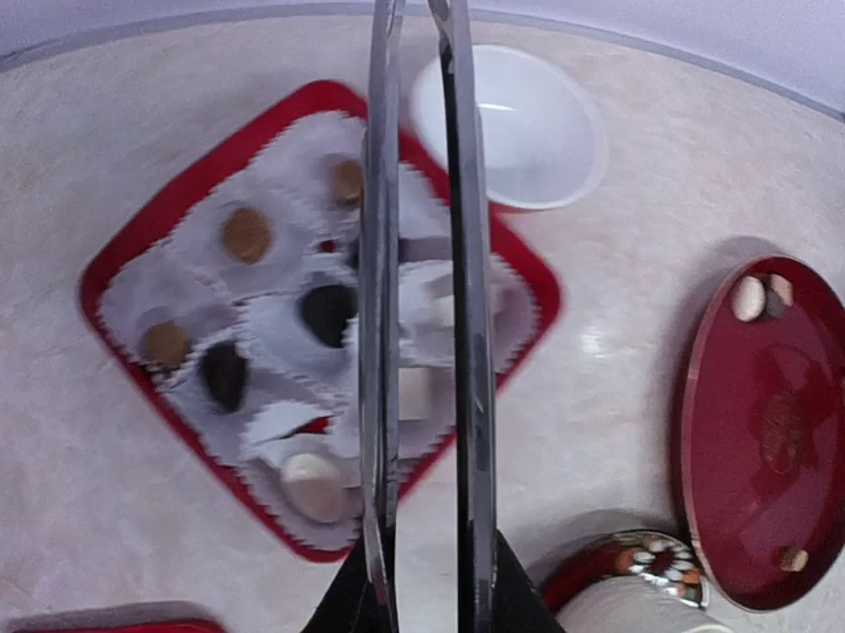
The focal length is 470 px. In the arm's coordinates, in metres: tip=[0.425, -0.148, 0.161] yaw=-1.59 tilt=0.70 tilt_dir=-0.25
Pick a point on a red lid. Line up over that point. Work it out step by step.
Red lid: pixel (761, 422)
Spot straight below the gripper: (373, 474)
Gap right in the picture ≈ 0.304 m
Gap up in the picture ≈ 0.008 m
Picture right, in the arm's axes = (cos(yaw), sin(yaw)) = (cos(-1.59), sin(-1.59)) = (-0.019, -1.000)
Picture up, in the arm's axes = (-sin(yaw), cos(yaw)) = (1.000, -0.019)
Move = gap right * picture right + gap up * picture up = 0.304 * (-0.019, -1.000) + 0.008 * (1.000, -0.019) = (0.002, -0.304) m
Target = tip + move = (0.425, -0.148) + (0.002, -0.304) = (0.427, -0.452) m
Length of the move = sqrt(0.002^2 + (-0.304)^2) = 0.304 m
Lined up to begin with (within 0.02 m)? 0.304 >= 0.02, so no
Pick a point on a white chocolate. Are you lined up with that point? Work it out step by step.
White chocolate: pixel (749, 293)
Spot straight below the gripper: (373, 474)
Gap right in the picture ≈ 0.290 m
Gap up in the picture ≈ 0.111 m
Picture right, in the arm's axes = (cos(yaw), sin(yaw)) = (cos(-1.59), sin(-1.59)) = (-0.019, -1.000)
Picture up, in the arm's axes = (-sin(yaw), cos(yaw)) = (1.000, -0.019)
Move = gap right * picture right + gap up * picture up = 0.290 * (-0.019, -1.000) + 0.111 * (1.000, -0.019) = (0.105, -0.292) m
Target = tip + move = (0.425, -0.148) + (0.105, -0.292) = (0.530, -0.440) m
Length of the move = sqrt(0.105^2 + (-0.292)^2) = 0.310 m
Lined up (within 0.02 m)? 0.310 >= 0.02, so no
